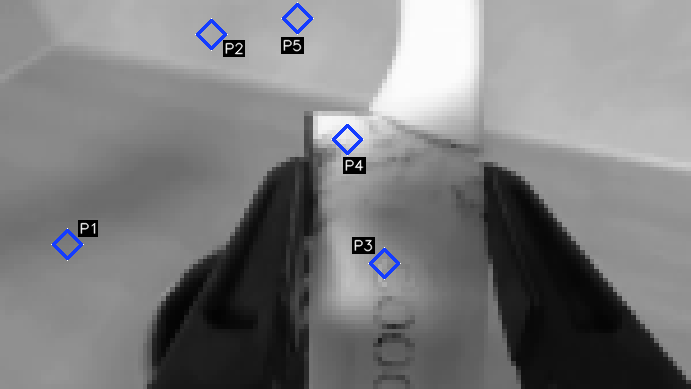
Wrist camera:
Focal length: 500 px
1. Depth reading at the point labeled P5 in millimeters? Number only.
765
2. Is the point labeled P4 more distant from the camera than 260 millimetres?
no
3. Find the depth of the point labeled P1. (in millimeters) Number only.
696
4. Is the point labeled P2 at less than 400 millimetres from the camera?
no
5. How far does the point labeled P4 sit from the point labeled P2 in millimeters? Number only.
837
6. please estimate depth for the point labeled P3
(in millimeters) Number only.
120
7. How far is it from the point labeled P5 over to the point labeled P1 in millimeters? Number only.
468
